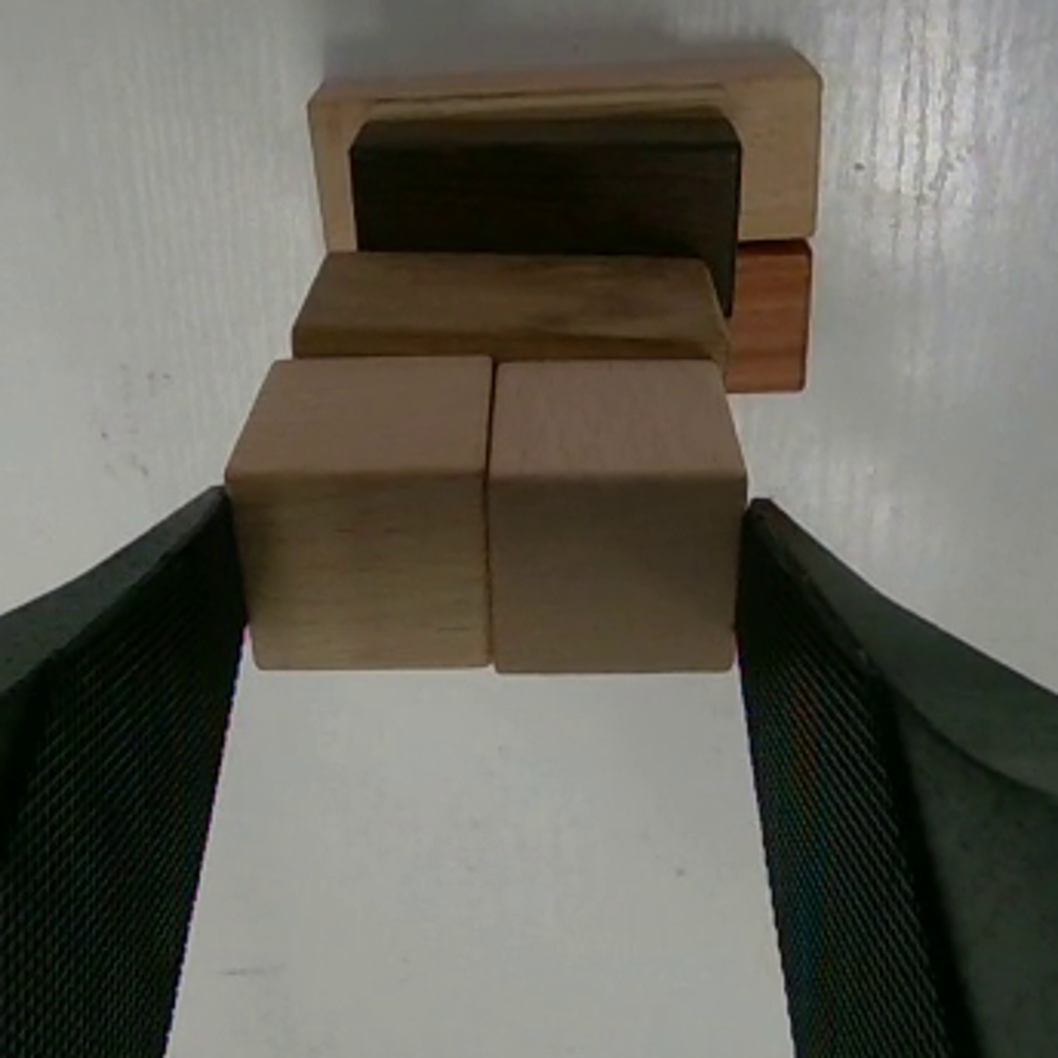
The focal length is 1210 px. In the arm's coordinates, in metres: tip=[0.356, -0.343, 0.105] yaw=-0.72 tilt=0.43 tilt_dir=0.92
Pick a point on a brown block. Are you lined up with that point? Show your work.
Brown block: pixel (616, 456)
Going straight down, the gripper lands at: (491, 513)
Offset right in the picture ≈ 0.015 m
Offset up in the picture ≈ 0.012 m
Picture right, in the arm's axes = (cos(yaw), sin(yaw)) = (cos(-0.72), sin(-0.72)) = (0.752, -0.659)
Picture up, in the arm's axes = (-sin(yaw), cos(yaw)) = (0.659, 0.752)
Move = offset right * picture right + offset up * picture up = 0.015 * (0.752, -0.659) + 0.012 * (0.659, 0.752) = (0.019, -0.001) m
Goal = tip + move = (0.356, -0.343) + (0.019, -0.001) = (0.375, -0.344) m
Distance to move = sqrt(0.019^2 + (-0.001)^2) = 0.019 m
Lined up (within 0.02 m)? 0.019 < 0.02, so yes
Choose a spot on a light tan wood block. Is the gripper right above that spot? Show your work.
Light tan wood block: pixel (364, 453)
Going straight down, the gripper lands at: (491, 513)
Offset right in the picture ≈ -0.013 m
Offset up in the picture ≈ 0.012 m
Picture right, in the arm's axes = (cos(yaw), sin(yaw)) = (cos(-0.72), sin(-0.72)) = (0.752, -0.659)
Picture up, in the arm's axes = (-sin(yaw), cos(yaw)) = (0.659, 0.752)
Move = offset right * picture right + offset up * picture up = -0.013 * (0.752, -0.659) + 0.012 * (0.659, 0.752) = (-0.002, 0.018) m
Goal = tip + move = (0.356, -0.343) + (-0.002, 0.018) = (0.354, -0.325) m
Distance to move = sqrt((-0.002)^2 + 0.018^2) = 0.018 m
Lined up (within 0.02 m)? 0.018 < 0.02, so yes
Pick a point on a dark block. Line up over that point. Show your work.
Dark block: pixel (459, 186)
Going straight down, the gripper lands at: (491, 513)
Offset right in the picture ≈ -0.008 m
Offset up in the picture ≈ 0.026 m
Picture right, in the arm's axes = (cos(yaw), sin(yaw)) = (cos(-0.72), sin(-0.72)) = (0.752, -0.659)
Picture up, in the arm's axes = (-sin(yaw), cos(yaw)) = (0.659, 0.752)
Move = offset right * picture right + offset up * picture up = -0.008 * (0.752, -0.659) + 0.026 * (0.659, 0.752) = (0.011, 0.025) m
Goal = tip + move = (0.356, -0.343) + (0.011, 0.025) = (0.367, -0.318) m
Distance to move = sqrt(0.011^2 + 0.025^2) = 0.027 m
Lined up to begin with (within 0.02 m)? 0.027 >= 0.02, so no
